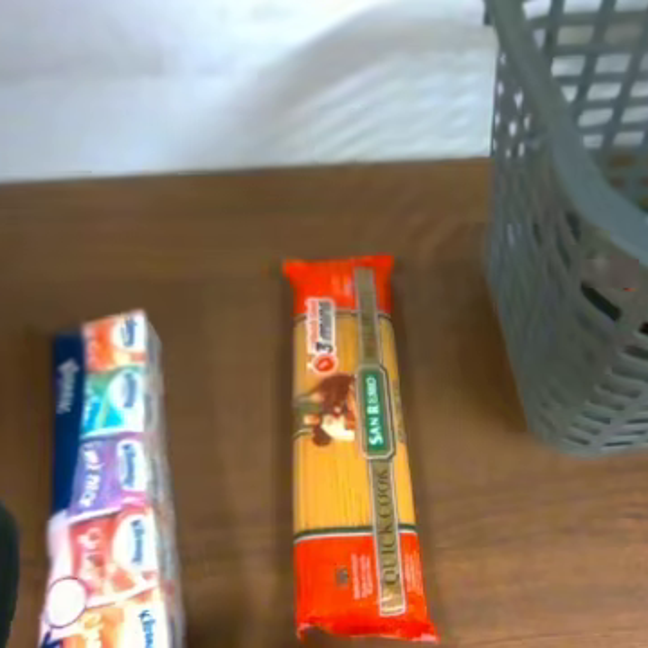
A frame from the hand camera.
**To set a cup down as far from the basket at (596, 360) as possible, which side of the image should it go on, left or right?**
left

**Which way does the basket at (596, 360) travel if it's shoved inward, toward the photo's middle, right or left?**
left

